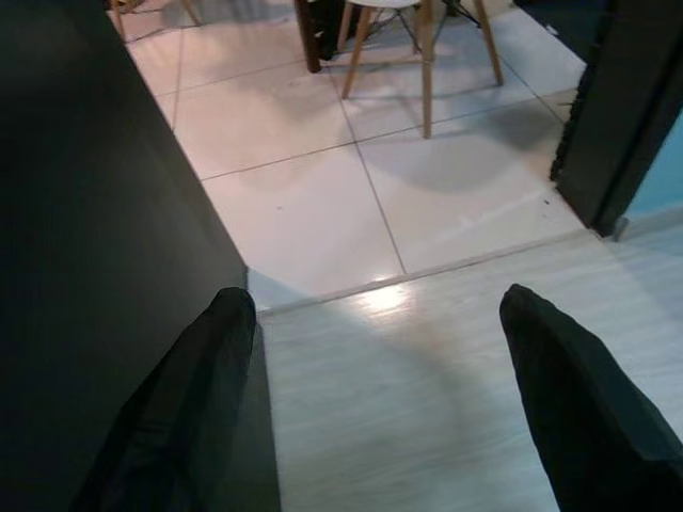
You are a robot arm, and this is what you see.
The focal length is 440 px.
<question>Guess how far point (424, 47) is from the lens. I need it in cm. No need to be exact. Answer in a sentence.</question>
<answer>Its depth is about 106 cm.</answer>
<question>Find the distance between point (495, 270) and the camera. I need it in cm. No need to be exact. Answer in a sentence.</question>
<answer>It's roughly 90 cm from the lens.</answer>
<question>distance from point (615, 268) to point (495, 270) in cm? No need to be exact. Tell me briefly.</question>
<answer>Around 24 cm.</answer>
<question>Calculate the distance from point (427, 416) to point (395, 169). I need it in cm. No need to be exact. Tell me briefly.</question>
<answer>approx 63 cm</answer>
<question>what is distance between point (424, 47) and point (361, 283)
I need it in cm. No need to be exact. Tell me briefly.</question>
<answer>Approximately 61 cm.</answer>
